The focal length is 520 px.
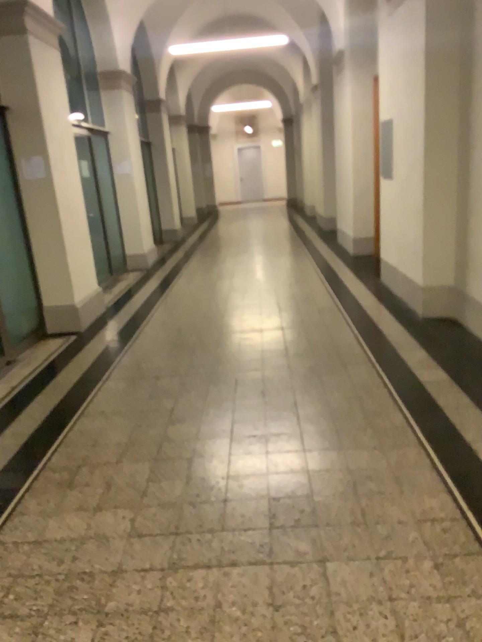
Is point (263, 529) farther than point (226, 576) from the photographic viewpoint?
Yes

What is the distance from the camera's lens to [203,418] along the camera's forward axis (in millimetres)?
3236

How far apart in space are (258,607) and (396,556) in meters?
0.56

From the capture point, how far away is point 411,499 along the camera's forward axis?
230 cm

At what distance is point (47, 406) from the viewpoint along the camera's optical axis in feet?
11.8

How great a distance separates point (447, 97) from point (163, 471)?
373 cm

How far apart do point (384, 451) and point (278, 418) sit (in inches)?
27.0

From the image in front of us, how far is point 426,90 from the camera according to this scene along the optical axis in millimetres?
4352

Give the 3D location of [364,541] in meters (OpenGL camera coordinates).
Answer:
(0.49, -0.90, -2.07)

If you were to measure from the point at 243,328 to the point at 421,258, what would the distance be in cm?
174

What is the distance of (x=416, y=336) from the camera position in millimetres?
4316

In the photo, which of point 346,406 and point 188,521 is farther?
point 346,406

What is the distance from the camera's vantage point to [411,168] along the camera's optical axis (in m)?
4.89

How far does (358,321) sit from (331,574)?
10.2 feet

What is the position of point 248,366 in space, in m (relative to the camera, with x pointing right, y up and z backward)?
(0.07, -0.40, -4.01)

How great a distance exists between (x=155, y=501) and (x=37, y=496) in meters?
0.60

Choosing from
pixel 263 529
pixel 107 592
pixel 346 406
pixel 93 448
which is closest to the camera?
pixel 107 592

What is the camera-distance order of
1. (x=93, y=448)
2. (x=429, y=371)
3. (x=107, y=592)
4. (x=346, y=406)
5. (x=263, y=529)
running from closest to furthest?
(x=107, y=592) < (x=263, y=529) < (x=93, y=448) < (x=346, y=406) < (x=429, y=371)

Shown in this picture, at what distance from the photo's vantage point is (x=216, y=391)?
362cm

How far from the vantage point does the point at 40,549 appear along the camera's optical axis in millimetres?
2189

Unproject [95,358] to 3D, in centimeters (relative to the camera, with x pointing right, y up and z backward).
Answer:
(-123, -38, -446)

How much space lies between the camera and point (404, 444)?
2744 millimetres
